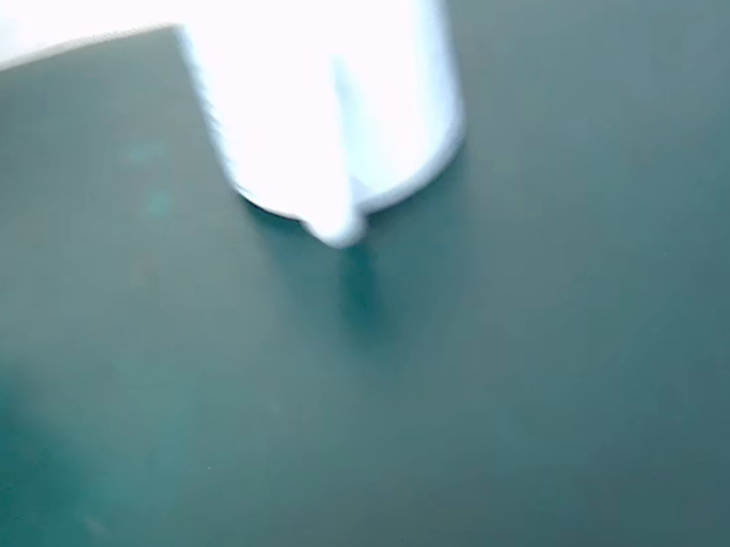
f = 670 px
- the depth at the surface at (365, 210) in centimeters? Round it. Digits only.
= 27
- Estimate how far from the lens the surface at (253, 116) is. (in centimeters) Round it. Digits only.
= 25
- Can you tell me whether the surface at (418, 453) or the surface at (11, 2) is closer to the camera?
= surface at (418, 453)
